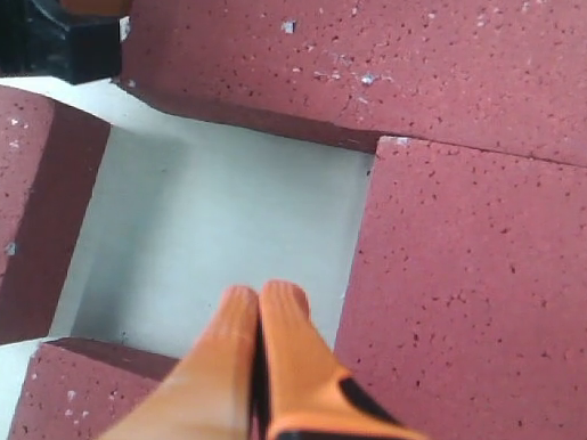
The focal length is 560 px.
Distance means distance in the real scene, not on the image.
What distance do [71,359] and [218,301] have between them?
7.3 cm

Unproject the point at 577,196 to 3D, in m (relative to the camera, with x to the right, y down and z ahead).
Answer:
(0.101, -0.009, 0.208)

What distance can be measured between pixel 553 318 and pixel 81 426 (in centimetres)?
18.8

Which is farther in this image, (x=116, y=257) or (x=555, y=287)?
(x=116, y=257)

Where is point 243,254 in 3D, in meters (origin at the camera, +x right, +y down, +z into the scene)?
(-0.025, 0.017, 0.284)

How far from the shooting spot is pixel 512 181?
0.213 meters

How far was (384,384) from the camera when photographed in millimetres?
215

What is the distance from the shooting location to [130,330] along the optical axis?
29.2 centimetres

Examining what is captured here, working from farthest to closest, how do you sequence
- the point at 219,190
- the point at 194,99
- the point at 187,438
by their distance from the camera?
1. the point at 219,190
2. the point at 194,99
3. the point at 187,438

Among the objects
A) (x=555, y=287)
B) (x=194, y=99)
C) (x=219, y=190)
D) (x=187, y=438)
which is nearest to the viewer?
(x=187, y=438)

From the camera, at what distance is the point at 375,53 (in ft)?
0.752

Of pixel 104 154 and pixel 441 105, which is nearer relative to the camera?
pixel 441 105

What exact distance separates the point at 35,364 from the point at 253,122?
5.68 inches

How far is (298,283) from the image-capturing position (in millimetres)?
277

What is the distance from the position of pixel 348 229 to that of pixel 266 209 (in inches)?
1.67

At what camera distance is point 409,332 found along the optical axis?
215mm

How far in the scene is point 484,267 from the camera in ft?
0.696

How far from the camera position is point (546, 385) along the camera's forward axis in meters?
0.205

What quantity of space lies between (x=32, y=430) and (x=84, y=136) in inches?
5.48

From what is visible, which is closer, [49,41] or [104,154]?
[49,41]

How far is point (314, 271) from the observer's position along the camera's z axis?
0.905 ft

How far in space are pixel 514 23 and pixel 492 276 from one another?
0.098 metres

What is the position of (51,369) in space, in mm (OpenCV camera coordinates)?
(-103, 64, 242)
